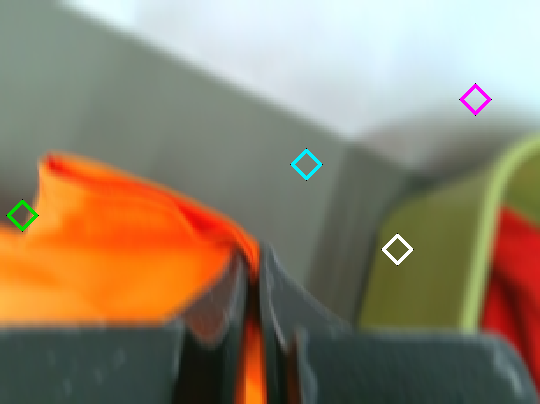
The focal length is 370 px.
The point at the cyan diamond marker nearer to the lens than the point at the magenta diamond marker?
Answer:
nope
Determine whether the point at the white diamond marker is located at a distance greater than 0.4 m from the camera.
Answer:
nope
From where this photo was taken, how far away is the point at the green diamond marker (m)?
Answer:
0.298 m
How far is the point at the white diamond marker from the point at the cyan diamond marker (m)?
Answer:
0.124 m
